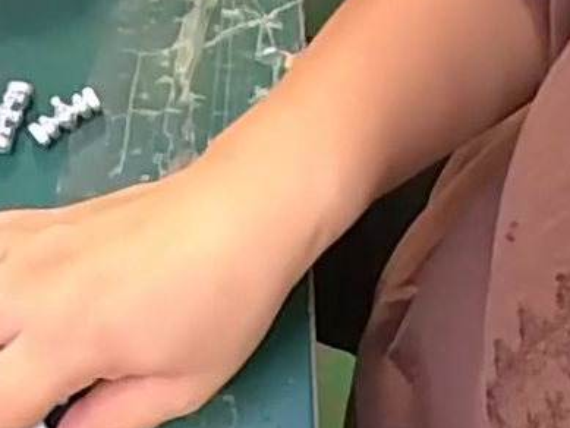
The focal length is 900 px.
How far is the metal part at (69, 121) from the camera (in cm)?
36.7
